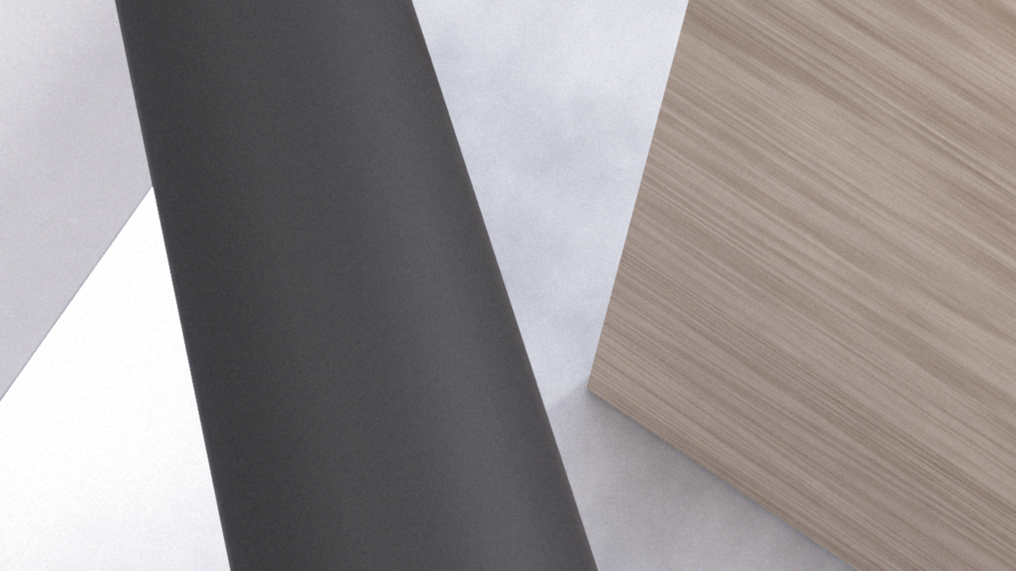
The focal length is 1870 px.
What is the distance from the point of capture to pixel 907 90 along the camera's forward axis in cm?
41.0

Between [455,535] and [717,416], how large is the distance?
575 mm

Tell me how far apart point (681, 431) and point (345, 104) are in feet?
2.023

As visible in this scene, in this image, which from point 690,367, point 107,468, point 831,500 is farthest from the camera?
point 107,468

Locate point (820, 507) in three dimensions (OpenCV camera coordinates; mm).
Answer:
(144, 103, 864)

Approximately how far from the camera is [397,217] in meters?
0.297

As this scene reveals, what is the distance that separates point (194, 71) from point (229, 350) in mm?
56

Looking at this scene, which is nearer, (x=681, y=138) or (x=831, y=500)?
(x=681, y=138)

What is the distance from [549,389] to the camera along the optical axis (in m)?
0.967

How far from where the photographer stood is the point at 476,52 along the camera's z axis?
1.008 metres

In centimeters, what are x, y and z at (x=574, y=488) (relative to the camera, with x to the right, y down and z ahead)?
(3.4, 10.4, 95.5)

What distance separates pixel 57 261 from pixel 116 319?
0.743 m

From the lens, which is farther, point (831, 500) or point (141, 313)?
point (141, 313)

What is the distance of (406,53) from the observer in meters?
0.327

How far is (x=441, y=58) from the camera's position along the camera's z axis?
100.7cm

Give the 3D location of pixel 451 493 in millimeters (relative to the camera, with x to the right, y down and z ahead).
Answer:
(-8, 30, 267)

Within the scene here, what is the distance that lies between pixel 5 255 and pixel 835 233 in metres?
1.289

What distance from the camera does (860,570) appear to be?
938 millimetres

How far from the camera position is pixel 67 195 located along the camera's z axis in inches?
67.01

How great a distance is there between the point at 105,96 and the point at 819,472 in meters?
1.083

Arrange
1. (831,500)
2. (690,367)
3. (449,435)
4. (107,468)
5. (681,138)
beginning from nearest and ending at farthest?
(449,435) < (681,138) < (690,367) < (831,500) < (107,468)

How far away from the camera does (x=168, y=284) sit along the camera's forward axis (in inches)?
38.52
